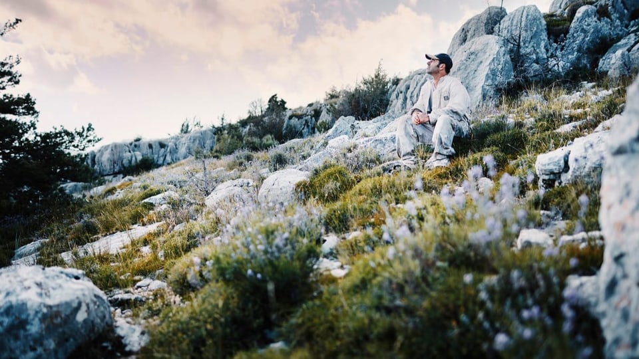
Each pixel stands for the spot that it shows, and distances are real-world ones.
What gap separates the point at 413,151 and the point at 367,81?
17943mm

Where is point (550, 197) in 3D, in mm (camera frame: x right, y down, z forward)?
(2885, 221, 3744)

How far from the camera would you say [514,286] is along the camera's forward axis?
186 cm

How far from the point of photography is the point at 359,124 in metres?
15.5

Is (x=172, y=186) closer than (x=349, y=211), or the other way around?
(x=349, y=211)

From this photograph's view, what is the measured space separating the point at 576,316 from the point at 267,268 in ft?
6.88

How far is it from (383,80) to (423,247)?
22566 mm

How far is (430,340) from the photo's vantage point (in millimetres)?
1818

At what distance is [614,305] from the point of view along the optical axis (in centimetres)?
156

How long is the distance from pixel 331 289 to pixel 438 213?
147 cm

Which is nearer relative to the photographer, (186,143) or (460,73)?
(460,73)

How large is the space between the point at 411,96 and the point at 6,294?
1925 cm

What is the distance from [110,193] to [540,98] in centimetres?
1757

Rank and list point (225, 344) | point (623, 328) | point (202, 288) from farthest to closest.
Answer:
1. point (202, 288)
2. point (225, 344)
3. point (623, 328)

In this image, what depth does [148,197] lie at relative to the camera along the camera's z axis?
9914mm

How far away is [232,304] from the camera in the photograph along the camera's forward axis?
2.53 metres

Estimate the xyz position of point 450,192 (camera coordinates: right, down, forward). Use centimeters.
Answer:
(200, 20, 454)

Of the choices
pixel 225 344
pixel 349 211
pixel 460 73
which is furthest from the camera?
pixel 460 73

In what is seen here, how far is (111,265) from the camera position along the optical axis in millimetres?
4762

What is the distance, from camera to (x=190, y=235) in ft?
17.1

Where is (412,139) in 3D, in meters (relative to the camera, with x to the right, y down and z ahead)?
(2.06, -0.88, 6.64)

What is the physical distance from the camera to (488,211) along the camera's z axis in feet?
7.81

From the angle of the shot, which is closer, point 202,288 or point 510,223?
point 510,223
